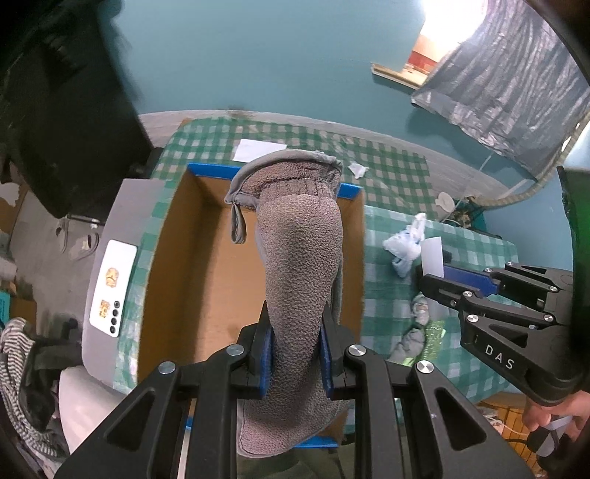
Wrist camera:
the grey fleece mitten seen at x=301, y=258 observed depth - 10.4 cm
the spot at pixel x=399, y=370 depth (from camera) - 6.8 cm
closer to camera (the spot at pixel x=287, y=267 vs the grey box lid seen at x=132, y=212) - the spot at pixel x=287, y=267
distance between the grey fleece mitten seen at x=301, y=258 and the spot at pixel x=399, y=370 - 6.4 cm
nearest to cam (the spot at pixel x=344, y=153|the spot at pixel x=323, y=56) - the spot at pixel x=323, y=56
